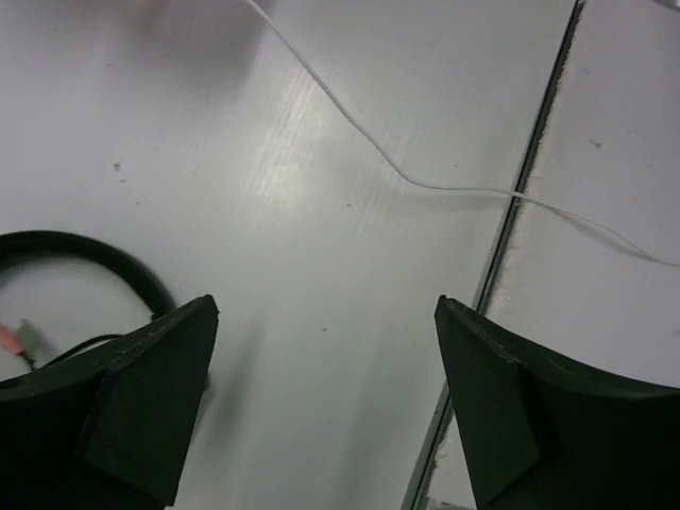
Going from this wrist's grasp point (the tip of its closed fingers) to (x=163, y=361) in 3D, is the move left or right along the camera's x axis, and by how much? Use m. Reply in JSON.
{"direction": "left", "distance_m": 0.039}

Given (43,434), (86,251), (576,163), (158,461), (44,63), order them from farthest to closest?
(576,163) > (44,63) > (86,251) > (158,461) > (43,434)

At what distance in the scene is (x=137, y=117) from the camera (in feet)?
0.919

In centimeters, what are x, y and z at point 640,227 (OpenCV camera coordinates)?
(22.7, -2.1, 31.6)

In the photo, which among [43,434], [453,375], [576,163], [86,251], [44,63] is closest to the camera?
[43,434]

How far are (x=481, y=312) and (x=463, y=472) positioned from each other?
0.117 metres

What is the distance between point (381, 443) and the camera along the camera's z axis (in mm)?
299

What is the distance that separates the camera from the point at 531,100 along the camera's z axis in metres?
0.313

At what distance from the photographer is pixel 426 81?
0.994ft

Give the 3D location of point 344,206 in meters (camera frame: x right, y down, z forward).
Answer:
(0.001, -0.035, 0.296)

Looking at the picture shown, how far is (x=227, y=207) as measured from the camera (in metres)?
0.287

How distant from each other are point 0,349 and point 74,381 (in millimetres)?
260

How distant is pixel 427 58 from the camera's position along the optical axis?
11.94 inches

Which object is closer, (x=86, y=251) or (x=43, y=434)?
(x=43, y=434)

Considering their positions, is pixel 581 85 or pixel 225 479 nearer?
pixel 225 479

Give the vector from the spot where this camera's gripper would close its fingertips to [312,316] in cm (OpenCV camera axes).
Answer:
(-1.5, 2.4, 14.4)

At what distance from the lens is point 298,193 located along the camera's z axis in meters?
0.292

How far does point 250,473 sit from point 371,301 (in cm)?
14.7

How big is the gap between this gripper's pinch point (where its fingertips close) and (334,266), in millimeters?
146

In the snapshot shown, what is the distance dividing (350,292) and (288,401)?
8.7cm

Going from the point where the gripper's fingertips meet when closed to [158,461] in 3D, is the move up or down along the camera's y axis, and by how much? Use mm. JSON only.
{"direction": "down", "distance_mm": 33}

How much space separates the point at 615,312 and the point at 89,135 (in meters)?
0.399

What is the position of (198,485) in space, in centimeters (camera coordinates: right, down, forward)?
(-10.0, 15.8, 28.4)

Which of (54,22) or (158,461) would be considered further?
(54,22)

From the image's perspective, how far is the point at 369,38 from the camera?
0.298 meters

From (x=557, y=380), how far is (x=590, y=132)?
305mm

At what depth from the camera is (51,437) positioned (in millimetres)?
66
